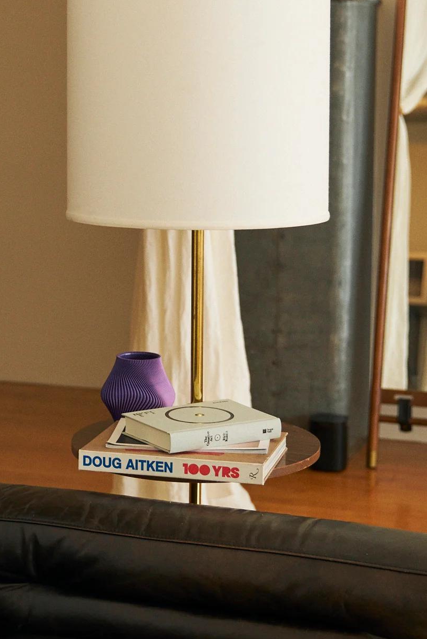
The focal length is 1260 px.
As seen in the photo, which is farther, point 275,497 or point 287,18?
point 275,497

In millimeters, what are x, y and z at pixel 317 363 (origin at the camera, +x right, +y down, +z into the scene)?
(354, 147, 4359)

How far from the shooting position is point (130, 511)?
2020mm

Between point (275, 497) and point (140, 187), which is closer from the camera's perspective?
point (140, 187)

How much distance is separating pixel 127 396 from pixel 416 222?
7.66 ft

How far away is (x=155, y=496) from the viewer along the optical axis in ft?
10.8

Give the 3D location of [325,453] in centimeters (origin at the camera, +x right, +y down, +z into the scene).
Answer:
(37, 45, 431)

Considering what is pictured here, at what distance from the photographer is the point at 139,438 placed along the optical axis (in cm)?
214

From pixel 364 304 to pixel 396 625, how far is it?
111 inches

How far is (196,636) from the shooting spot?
1911 mm

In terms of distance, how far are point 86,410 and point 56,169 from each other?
1.08m

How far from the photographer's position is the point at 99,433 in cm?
231

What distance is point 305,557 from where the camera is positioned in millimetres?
1883

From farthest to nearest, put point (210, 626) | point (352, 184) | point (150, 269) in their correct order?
point (352, 184), point (150, 269), point (210, 626)

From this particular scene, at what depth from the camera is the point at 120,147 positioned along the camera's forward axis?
2.04 m

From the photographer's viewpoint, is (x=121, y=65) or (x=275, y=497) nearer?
(x=121, y=65)

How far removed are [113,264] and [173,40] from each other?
11.3 feet

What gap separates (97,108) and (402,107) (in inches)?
100.0

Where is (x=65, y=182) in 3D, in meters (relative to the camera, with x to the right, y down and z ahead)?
(-0.67, -0.61, 5.61)

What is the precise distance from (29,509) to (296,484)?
2224mm

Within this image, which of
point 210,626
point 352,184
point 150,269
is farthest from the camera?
point 352,184

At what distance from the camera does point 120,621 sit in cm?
194

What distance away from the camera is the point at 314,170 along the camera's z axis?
7.05ft
